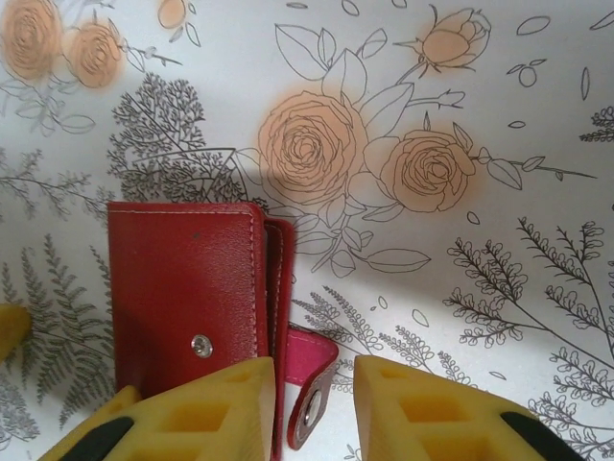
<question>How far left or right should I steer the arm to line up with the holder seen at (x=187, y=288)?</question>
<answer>Just about 1.7 inches to the left.</answer>
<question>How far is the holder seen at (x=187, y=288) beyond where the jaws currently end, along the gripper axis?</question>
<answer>I'd say 1.7 inches.</answer>
